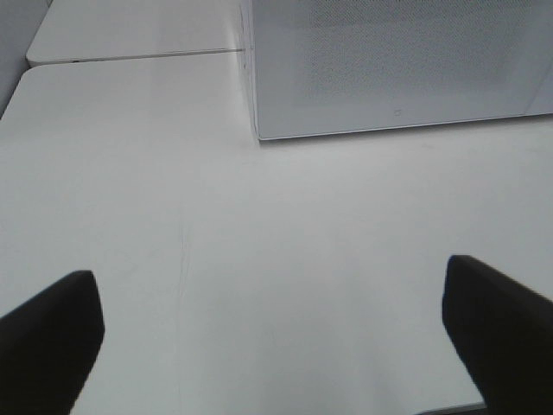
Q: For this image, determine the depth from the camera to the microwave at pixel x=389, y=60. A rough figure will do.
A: I'd estimate 47 cm.
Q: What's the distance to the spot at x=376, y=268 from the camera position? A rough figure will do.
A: Roughly 43 cm from the viewpoint.
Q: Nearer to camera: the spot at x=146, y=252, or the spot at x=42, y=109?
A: It's the spot at x=146, y=252.
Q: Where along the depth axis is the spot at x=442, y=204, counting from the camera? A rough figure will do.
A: 48 cm, roughly.
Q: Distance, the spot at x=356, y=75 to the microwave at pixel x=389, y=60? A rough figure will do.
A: Straight line: 4 cm.
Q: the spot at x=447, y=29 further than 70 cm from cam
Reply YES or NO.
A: NO
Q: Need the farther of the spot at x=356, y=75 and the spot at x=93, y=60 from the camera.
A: The spot at x=93, y=60 is the farther one.
